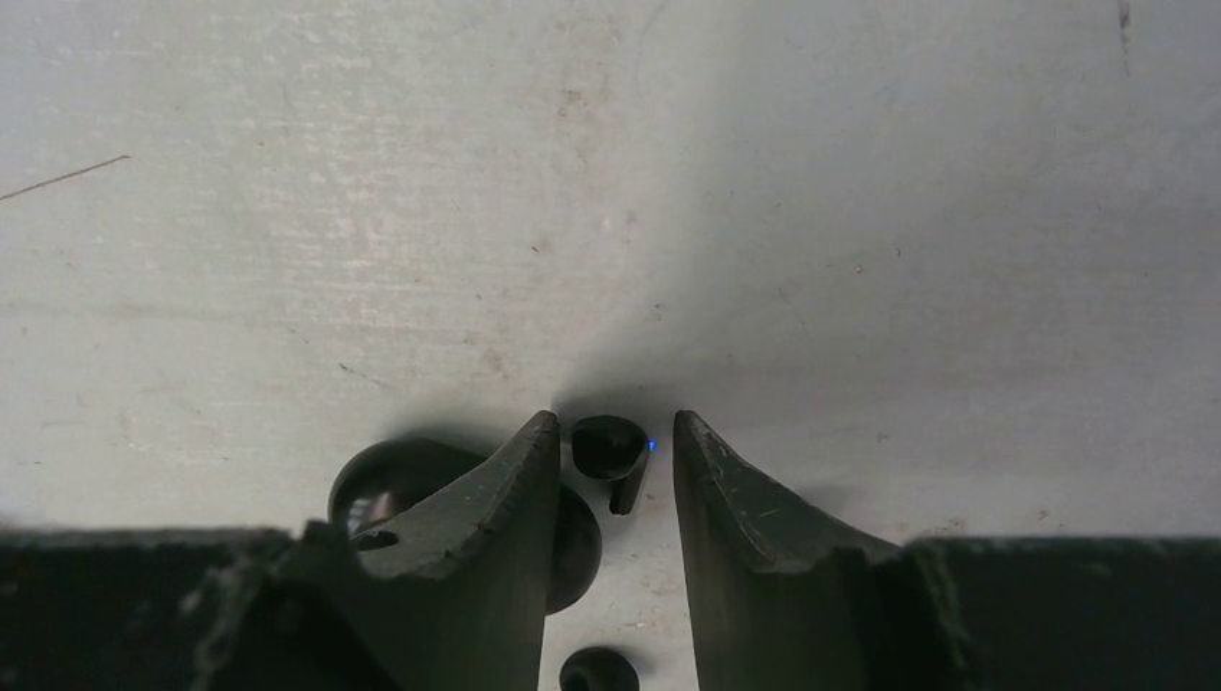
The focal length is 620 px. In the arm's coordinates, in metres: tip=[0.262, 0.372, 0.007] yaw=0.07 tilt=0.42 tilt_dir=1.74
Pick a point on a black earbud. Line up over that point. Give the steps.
Black earbud: pixel (608, 451)
Where the gripper would land: (612, 420)
Gap right in the picture ≈ -0.001 m
Gap up in the picture ≈ -0.004 m
Picture right, in the arm's axes = (cos(yaw), sin(yaw)) = (cos(0.07), sin(0.07)) = (0.998, 0.070)
Picture up, in the arm's axes = (-sin(yaw), cos(yaw)) = (-0.070, 0.998)
Move = gap right × picture right + gap up × picture up = -0.001 × (0.998, 0.070) + (-0.004) × (-0.070, 0.998) = (-0.001, -0.004) m
Goal = tip + move = (0.262, 0.372) + (-0.001, -0.004) = (0.261, 0.368) m
Length of the move = √((-0.001)² + (-0.004)²) = 0.004 m
Lined up already (within 0.02 m)? 0.004 < 0.02, so yes
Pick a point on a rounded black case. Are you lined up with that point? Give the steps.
Rounded black case: pixel (389, 482)
Where the gripper would land: (612, 420)
Gap right in the picture ≈ -0.050 m
Gap up in the picture ≈ -0.006 m
Picture right, in the arm's axes = (cos(yaw), sin(yaw)) = (cos(0.07), sin(0.07)) = (0.998, 0.070)
Picture up, in the arm's axes = (-sin(yaw), cos(yaw)) = (-0.070, 0.998)
Move = gap right × picture right + gap up × picture up = -0.050 × (0.998, 0.070) + (-0.006) × (-0.070, 0.998) = (-0.049, -0.009) m
Goal = tip + move = (0.262, 0.372) + (-0.049, -0.009) = (0.213, 0.363) m
Length of the move = √((-0.049)² + (-0.009)²) = 0.050 m
Lined up (within 0.02 m)? 0.050 ≥ 0.02, so no
